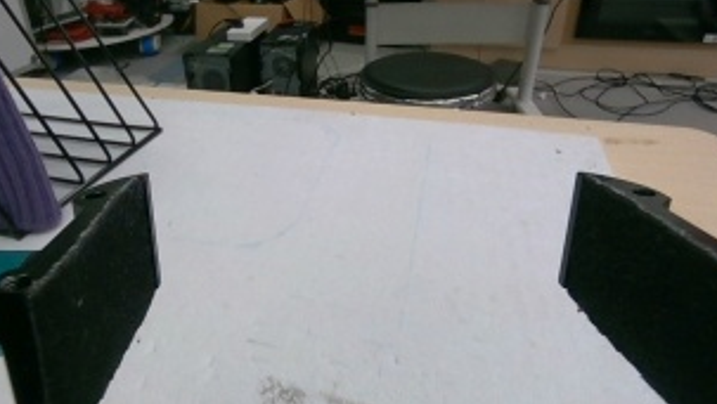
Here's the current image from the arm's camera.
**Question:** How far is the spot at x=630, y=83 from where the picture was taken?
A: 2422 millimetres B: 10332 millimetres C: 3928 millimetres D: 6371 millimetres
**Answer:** A

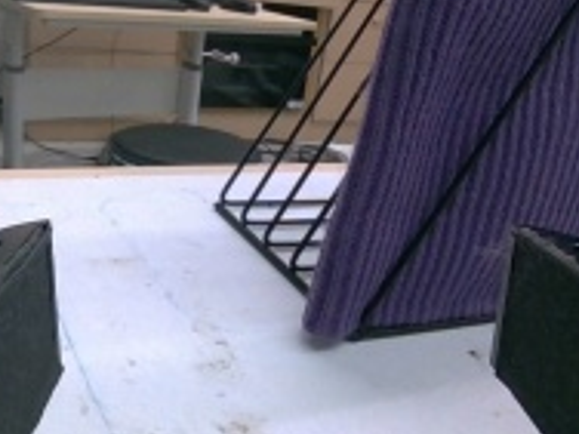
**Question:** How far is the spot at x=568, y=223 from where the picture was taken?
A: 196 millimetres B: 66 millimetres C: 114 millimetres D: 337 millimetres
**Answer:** D

